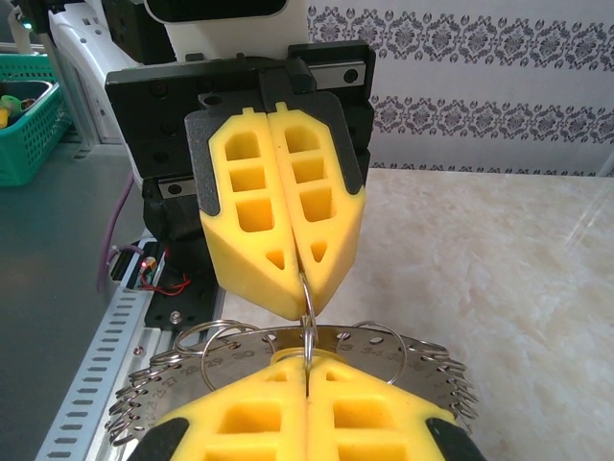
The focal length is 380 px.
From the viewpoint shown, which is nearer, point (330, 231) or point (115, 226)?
point (330, 231)

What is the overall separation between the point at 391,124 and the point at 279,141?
2.054 feet

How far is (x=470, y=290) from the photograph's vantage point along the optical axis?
0.473 meters

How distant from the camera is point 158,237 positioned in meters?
0.393

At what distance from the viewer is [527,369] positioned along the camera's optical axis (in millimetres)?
395

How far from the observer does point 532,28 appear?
0.591 m

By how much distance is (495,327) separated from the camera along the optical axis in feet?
1.418

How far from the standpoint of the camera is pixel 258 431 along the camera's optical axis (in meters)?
0.073

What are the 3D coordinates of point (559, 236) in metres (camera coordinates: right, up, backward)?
(0.379, -0.003, -0.561)

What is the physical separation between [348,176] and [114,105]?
85mm

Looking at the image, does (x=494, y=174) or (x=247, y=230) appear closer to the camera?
(x=247, y=230)

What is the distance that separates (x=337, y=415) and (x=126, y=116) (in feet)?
0.397

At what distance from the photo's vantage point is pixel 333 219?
0.112 m

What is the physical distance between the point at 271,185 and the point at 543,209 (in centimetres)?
63.5

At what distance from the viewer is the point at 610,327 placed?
43.9 cm

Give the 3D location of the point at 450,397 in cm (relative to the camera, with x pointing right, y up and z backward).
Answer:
(5.2, -5.9, -13.5)

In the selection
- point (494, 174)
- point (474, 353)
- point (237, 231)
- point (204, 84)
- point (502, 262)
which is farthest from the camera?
point (494, 174)
